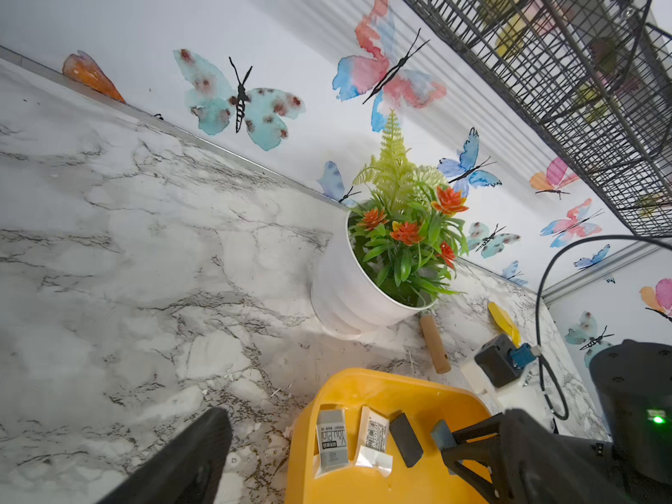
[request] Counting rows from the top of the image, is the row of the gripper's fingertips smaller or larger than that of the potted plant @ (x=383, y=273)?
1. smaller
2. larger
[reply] 2. larger
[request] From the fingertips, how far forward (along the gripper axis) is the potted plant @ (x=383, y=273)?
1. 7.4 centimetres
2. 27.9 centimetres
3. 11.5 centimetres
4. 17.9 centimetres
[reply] 4. 17.9 centimetres
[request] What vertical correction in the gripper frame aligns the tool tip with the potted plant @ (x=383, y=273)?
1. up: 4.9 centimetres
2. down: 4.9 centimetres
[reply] 2. down: 4.9 centimetres
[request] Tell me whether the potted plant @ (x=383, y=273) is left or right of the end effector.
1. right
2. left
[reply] 1. right
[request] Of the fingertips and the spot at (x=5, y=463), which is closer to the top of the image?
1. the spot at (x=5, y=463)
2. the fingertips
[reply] 2. the fingertips
